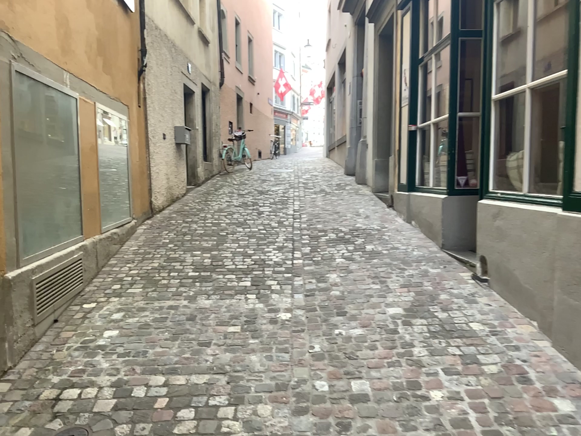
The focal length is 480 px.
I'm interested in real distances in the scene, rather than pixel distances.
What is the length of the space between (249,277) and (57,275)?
1539 mm

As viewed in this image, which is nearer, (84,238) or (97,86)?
(84,238)

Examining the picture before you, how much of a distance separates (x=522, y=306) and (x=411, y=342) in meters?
0.91

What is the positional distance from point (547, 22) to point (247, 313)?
307 cm

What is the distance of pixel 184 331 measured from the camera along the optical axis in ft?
10.5

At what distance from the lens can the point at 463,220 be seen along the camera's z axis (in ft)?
14.9

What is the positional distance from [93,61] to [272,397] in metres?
3.58

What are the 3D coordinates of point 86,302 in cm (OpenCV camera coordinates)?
(-155, 65, 375)

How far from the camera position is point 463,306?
339 centimetres

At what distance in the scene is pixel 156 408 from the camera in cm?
238

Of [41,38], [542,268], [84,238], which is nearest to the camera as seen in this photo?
[542,268]

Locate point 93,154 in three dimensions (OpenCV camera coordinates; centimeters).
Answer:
(-175, -58, 441)

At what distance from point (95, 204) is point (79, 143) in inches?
23.3

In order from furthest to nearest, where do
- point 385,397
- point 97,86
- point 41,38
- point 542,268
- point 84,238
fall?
point 97,86, point 84,238, point 41,38, point 542,268, point 385,397

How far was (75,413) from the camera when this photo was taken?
2357 millimetres

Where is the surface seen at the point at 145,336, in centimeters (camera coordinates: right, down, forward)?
(-92, 77, 316)

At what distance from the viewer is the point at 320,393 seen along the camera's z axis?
8.02ft

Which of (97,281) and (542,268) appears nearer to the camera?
(542,268)

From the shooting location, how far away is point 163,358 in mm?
2855

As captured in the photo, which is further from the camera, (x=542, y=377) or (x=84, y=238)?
(x=84, y=238)

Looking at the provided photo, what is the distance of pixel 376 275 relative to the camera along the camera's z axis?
418 centimetres

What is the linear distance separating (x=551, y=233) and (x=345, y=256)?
7.21ft

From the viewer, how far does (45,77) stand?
3377 mm
